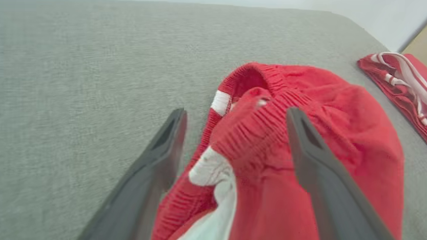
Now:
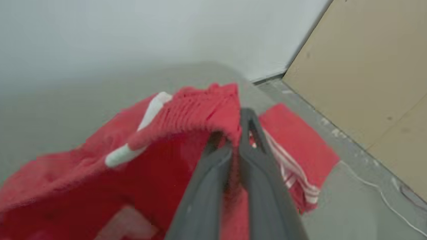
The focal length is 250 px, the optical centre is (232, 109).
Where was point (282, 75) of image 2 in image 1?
hidden
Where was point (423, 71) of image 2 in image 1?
out of view
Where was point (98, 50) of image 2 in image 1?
out of view
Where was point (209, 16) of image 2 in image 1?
out of view
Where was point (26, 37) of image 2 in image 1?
out of view
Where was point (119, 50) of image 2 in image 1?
out of view
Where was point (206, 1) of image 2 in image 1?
out of view
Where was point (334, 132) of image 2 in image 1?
out of view
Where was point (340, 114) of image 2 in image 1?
out of view
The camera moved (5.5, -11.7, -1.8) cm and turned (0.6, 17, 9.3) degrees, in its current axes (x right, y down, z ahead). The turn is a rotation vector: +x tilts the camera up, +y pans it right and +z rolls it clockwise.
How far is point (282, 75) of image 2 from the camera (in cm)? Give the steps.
In image 1: hidden, so can't triangulate
Estimated depth ≈ 135.9 cm
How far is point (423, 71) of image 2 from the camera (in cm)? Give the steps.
In image 1: out of view, so can't triangulate
Estimated depth ≈ 85.4 cm
